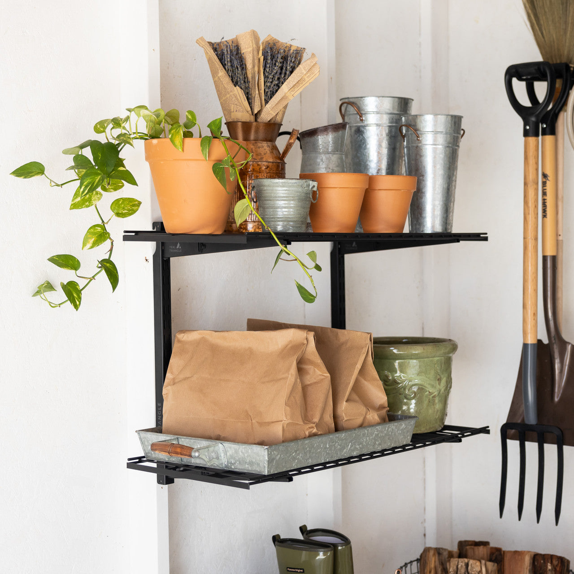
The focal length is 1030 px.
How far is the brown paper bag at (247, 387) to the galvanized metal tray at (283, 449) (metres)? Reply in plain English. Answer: About 0.16 m apart.
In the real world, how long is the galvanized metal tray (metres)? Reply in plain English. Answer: 0.53 m or so.
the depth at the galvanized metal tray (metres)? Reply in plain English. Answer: Somewhere near 2.01 m.
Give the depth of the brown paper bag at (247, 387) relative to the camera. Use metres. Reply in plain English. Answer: Approximately 2.10 m.
